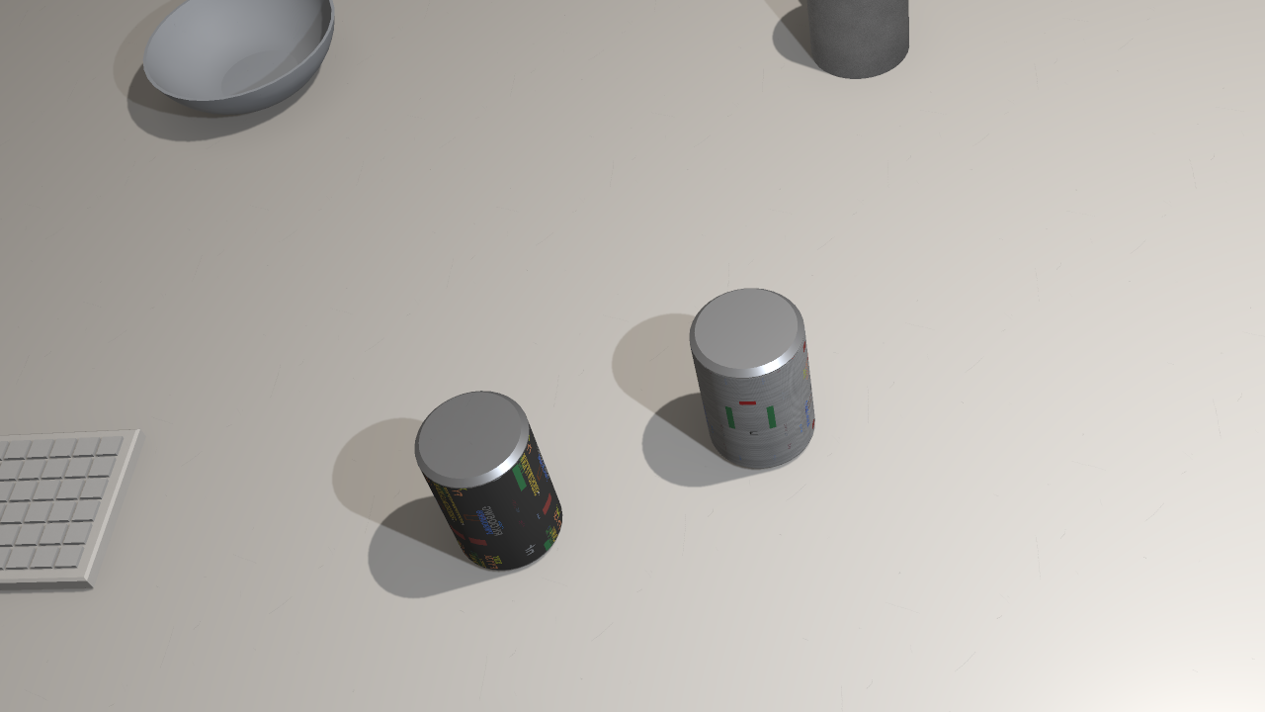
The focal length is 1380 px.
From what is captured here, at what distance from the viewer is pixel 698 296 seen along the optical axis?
1050 mm

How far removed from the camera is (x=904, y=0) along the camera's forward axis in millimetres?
1134

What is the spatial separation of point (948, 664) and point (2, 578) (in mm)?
653

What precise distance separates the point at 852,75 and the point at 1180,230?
30.4 centimetres

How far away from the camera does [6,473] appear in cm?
103.4

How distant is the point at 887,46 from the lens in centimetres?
115.0

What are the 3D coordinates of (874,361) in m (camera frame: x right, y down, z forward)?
(0.172, 0.004, 0.984)

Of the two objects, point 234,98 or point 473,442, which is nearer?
point 473,442

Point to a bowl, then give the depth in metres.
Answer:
[238,51], 1.336 metres

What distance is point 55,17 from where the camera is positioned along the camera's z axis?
56.63 inches

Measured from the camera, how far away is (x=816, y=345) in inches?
39.42

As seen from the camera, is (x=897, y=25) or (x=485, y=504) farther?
(x=897, y=25)

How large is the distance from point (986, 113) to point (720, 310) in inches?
14.33

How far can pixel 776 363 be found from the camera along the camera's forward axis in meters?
0.860

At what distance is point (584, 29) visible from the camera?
4.188 ft

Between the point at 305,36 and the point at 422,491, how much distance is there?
1.816 ft

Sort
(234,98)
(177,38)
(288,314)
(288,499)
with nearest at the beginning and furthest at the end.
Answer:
(288,499) < (288,314) < (234,98) < (177,38)

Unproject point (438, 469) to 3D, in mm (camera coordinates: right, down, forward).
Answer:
(-120, 70, 851)
